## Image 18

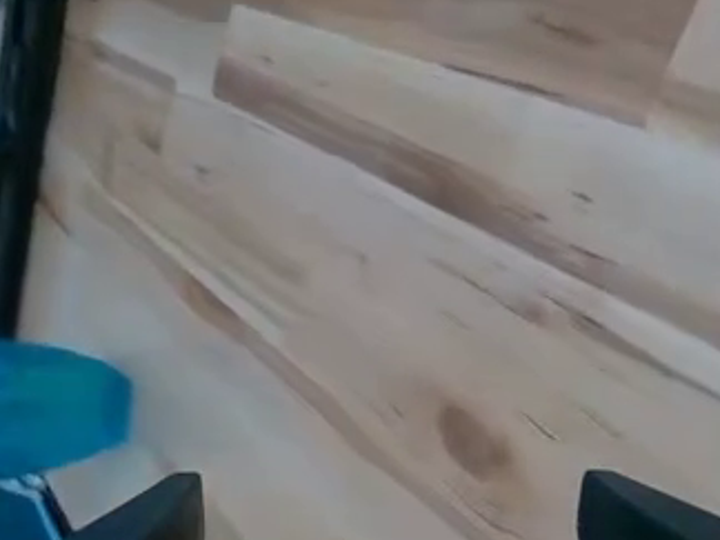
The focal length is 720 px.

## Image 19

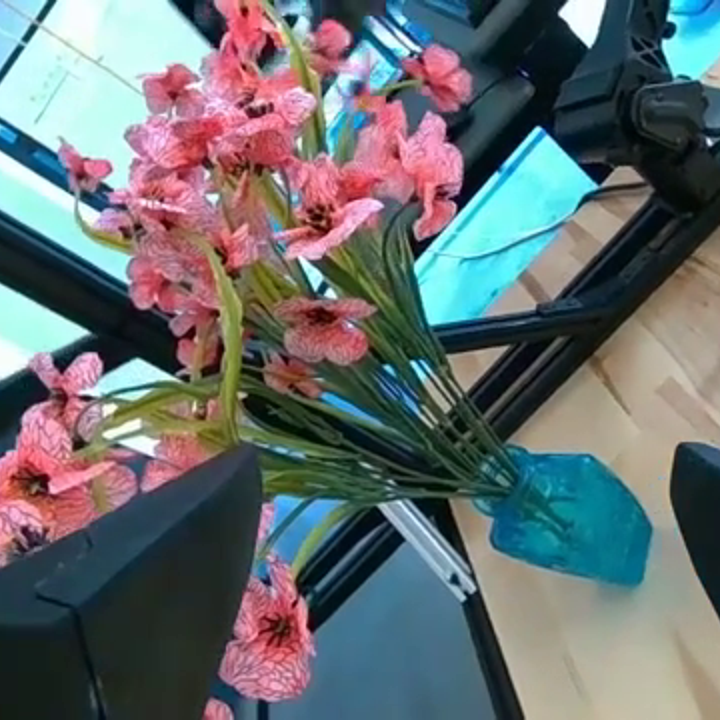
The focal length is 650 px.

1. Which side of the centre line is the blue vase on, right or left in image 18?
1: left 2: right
1
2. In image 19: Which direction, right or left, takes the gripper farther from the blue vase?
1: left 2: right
1
